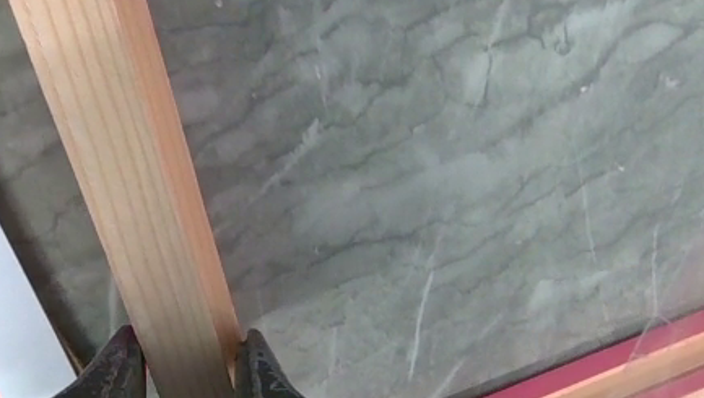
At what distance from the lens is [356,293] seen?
167 millimetres

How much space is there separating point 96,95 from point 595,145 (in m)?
0.119

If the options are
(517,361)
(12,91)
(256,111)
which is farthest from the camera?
(517,361)

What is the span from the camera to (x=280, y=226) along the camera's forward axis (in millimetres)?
152

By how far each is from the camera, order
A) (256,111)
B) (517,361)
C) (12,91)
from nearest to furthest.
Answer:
(12,91) → (256,111) → (517,361)

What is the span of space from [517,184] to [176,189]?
0.087m

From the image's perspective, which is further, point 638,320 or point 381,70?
point 638,320

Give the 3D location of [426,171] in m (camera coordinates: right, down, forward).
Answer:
(0.016, -0.006, 0.162)

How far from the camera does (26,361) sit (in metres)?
0.130

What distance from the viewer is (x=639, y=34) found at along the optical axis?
171 millimetres

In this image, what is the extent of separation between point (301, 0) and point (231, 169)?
0.035m

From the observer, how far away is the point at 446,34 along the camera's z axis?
15.1cm

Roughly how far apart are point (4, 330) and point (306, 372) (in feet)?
0.241

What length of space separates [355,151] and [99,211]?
0.058m

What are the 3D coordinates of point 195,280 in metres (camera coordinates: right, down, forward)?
(-0.029, 0.015, 0.127)

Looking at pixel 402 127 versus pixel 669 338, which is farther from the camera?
pixel 669 338

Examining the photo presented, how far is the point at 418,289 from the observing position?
174 millimetres

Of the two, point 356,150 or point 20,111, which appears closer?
point 20,111

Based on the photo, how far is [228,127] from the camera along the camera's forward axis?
0.455ft

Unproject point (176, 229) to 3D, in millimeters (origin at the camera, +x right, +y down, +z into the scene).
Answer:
(-31, 5, 122)

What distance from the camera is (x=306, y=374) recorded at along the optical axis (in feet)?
0.559

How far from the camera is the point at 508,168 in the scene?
171 millimetres

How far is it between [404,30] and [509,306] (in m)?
0.080
